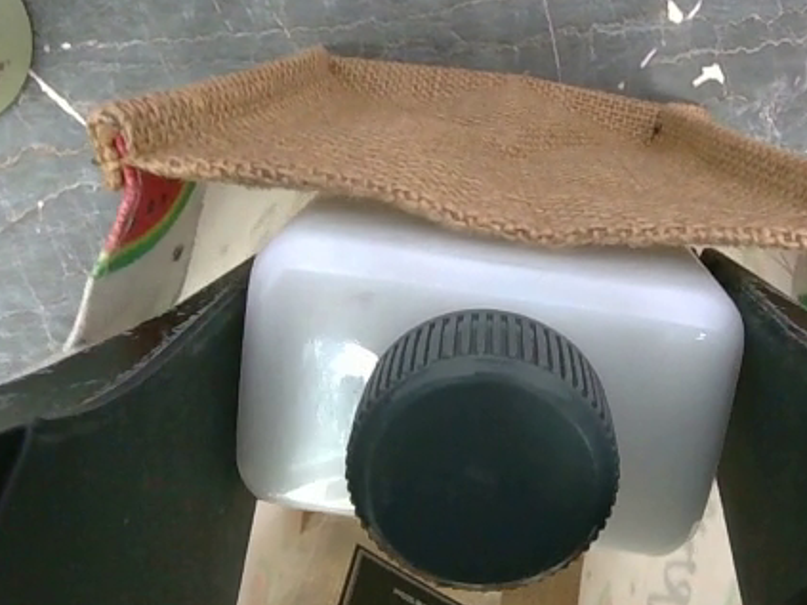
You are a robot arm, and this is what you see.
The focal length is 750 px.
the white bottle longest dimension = 7.0 cm
